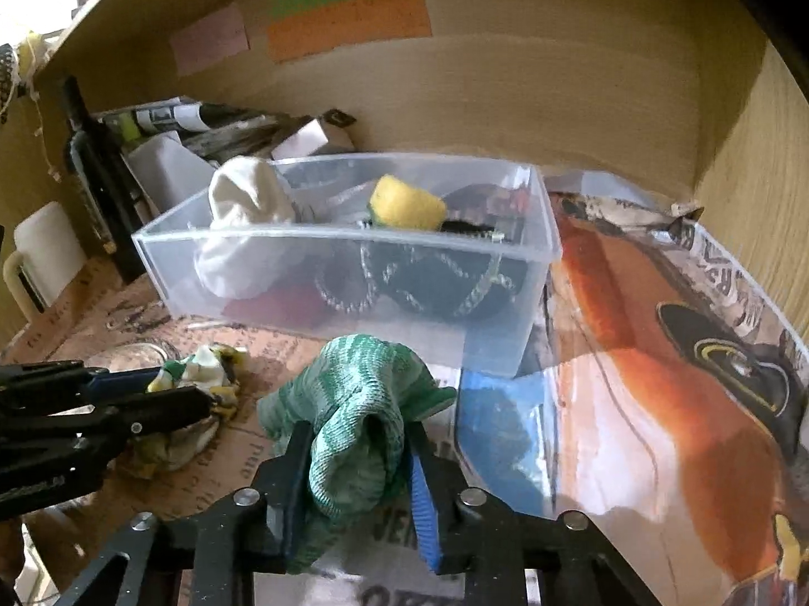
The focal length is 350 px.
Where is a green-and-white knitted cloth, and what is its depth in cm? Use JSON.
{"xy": [366, 385], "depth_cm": 9.0}
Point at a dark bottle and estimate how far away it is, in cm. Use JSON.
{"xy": [109, 190], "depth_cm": 28.1}
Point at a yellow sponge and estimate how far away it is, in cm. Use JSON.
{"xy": [397, 205], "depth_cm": 18.3}
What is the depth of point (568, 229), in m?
0.27
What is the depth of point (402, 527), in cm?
11.3
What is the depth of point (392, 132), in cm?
34.7
